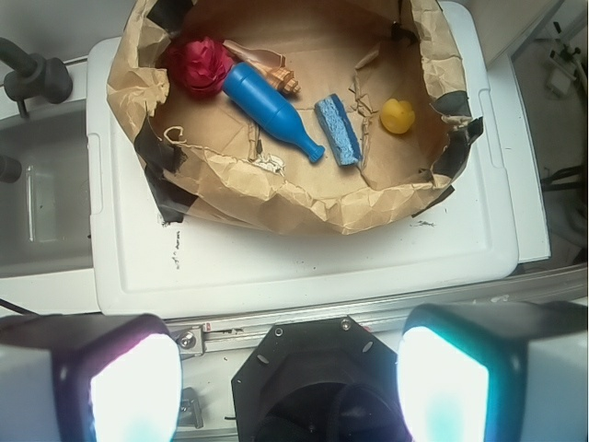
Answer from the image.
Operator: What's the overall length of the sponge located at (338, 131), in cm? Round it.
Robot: I'd put the sponge located at (338, 131) at 7cm.
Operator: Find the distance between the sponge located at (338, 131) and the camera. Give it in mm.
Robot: The sponge located at (338, 131) sits about 273mm away.
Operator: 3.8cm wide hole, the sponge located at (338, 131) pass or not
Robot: Yes.
